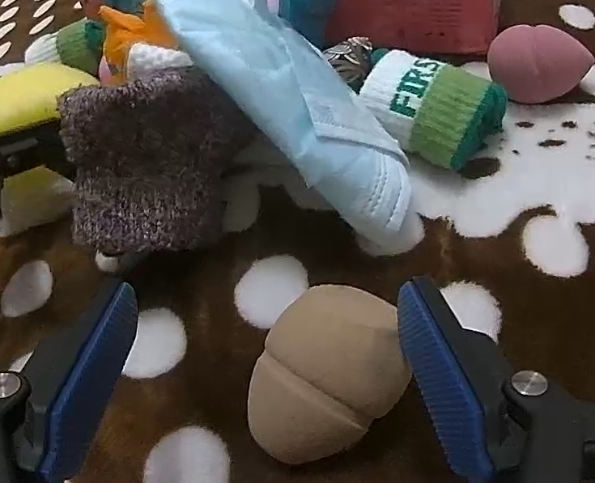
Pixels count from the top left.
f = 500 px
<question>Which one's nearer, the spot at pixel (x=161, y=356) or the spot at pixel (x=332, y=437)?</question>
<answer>Of the spot at pixel (x=161, y=356) and the spot at pixel (x=332, y=437), the one in front from the camera's view is the spot at pixel (x=332, y=437).</answer>
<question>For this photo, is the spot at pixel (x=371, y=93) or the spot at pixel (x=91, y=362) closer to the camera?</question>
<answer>Depth-wise, of the spot at pixel (x=371, y=93) and the spot at pixel (x=91, y=362), the nearer is the spot at pixel (x=91, y=362).</answer>
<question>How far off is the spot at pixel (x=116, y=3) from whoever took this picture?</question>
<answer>The spot at pixel (x=116, y=3) lies at roughly 24.3 centimeters from the camera.</answer>
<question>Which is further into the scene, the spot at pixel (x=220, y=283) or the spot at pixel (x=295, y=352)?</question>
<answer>Comparing the spot at pixel (x=295, y=352) and the spot at pixel (x=220, y=283), the more distant object is the spot at pixel (x=220, y=283).</answer>
